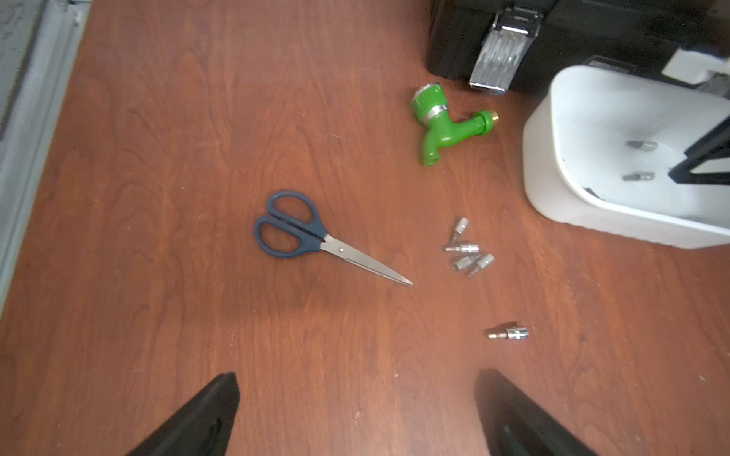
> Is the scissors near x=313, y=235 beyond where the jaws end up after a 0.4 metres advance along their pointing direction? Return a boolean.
false
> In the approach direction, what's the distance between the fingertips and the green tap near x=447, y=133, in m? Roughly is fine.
Approx. 0.25 metres.
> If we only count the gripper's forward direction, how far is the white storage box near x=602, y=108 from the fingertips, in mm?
295 millimetres in the pointing direction.
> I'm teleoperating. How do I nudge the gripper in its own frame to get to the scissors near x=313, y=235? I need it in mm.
The hand-frame displacement from the fingertips to the scissors near x=313, y=235 is 48 millimetres left, 32 millimetres down and 172 millimetres forward.
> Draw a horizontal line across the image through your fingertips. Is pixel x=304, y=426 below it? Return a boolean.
True.
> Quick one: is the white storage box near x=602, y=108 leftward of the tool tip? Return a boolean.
false
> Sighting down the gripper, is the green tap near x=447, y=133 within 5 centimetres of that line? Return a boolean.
false
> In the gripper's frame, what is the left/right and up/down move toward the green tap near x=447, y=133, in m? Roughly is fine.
It's 0.10 metres right and 0.05 metres up in the gripper's frame.
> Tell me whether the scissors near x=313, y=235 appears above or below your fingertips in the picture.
In the picture, the scissors near x=313, y=235 is above the fingertips.
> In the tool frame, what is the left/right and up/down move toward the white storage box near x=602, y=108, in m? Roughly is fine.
You'd move 0.31 metres right and 0.08 metres up.
